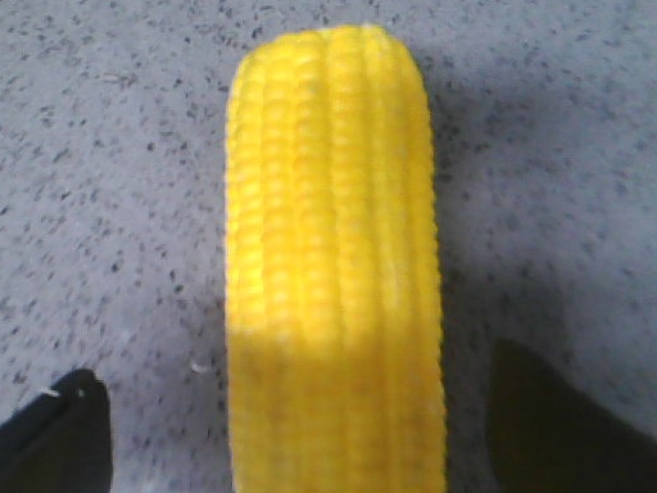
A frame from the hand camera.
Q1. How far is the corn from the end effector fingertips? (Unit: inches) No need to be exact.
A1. 1

